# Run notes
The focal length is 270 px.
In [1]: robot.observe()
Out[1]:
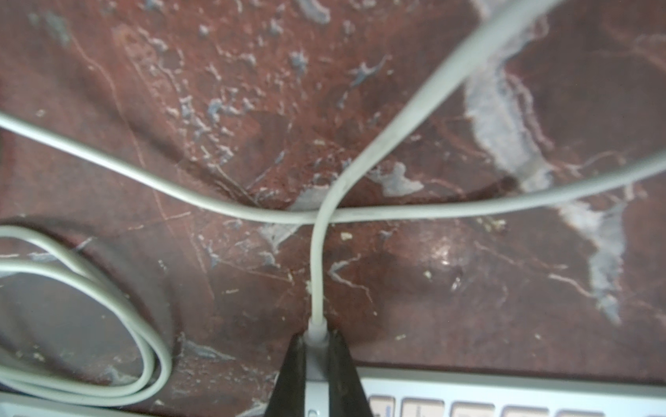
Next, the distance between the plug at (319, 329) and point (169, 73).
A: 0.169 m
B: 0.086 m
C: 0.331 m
B
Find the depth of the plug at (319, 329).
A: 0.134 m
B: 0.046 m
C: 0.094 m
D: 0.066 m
C
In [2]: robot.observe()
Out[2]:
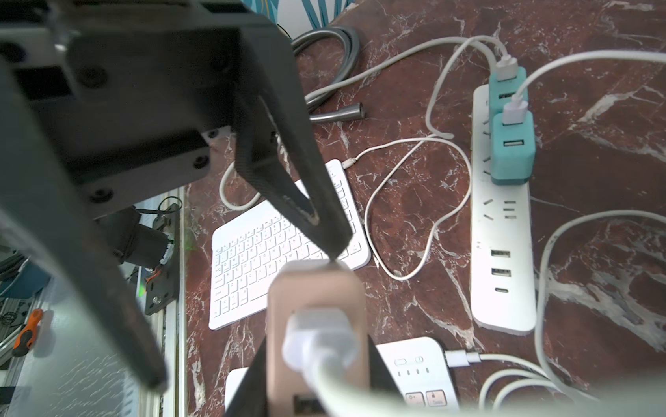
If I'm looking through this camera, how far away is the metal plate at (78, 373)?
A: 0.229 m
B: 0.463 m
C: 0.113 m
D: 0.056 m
B
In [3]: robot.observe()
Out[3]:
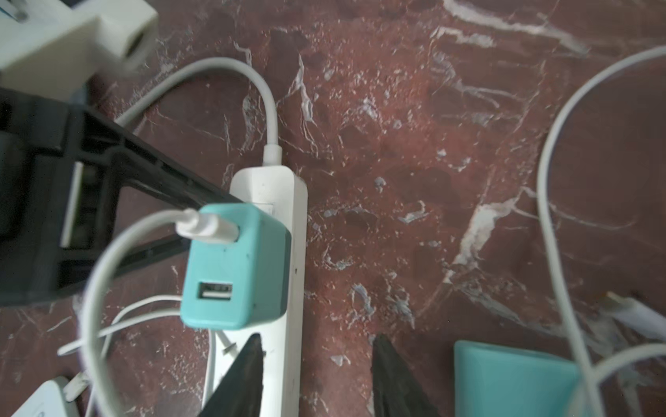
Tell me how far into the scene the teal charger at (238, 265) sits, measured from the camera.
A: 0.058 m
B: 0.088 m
B
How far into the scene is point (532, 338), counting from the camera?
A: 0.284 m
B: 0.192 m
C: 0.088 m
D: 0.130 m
D
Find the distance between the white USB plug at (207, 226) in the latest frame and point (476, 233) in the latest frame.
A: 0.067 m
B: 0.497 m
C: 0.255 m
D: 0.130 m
D
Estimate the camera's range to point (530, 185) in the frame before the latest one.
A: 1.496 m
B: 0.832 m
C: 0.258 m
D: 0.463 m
C
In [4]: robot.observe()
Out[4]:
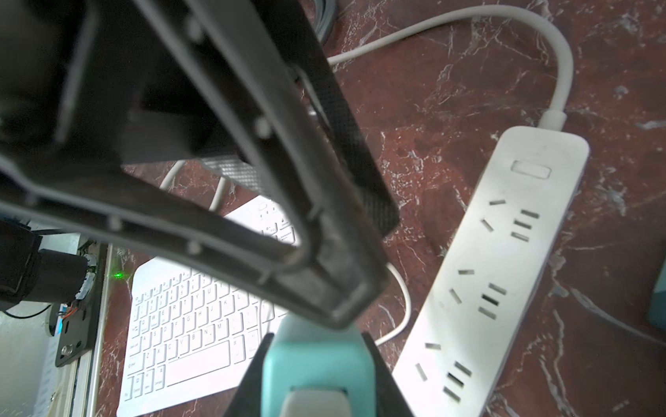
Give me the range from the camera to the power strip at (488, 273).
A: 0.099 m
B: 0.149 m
B
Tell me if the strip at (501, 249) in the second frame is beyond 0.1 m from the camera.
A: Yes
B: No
A
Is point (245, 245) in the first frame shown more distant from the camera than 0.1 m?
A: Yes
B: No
B
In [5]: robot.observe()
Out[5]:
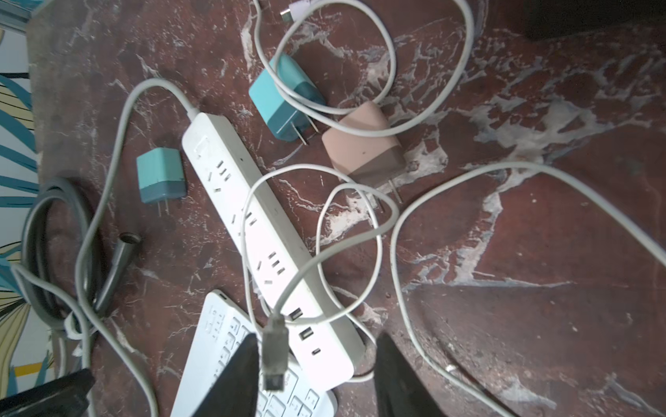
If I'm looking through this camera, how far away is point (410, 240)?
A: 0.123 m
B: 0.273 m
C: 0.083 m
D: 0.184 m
D
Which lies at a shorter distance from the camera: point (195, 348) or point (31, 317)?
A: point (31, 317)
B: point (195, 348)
B
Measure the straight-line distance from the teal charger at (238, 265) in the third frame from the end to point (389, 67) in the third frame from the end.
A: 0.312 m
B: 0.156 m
B
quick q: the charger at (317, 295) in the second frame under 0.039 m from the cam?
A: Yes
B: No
B
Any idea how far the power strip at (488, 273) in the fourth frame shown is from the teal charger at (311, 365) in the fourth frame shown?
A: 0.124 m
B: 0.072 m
A
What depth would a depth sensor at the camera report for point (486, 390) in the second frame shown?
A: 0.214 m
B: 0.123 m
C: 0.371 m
A
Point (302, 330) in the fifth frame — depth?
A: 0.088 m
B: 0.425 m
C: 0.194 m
C
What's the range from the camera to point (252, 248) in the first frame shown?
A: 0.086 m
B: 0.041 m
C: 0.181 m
A
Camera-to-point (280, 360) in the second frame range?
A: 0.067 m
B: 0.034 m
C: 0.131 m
A
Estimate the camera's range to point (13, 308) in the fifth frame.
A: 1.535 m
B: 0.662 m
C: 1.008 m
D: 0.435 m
D
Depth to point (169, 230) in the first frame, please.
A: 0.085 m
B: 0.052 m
A
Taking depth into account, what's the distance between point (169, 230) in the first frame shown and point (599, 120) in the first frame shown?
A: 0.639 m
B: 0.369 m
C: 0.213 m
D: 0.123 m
D
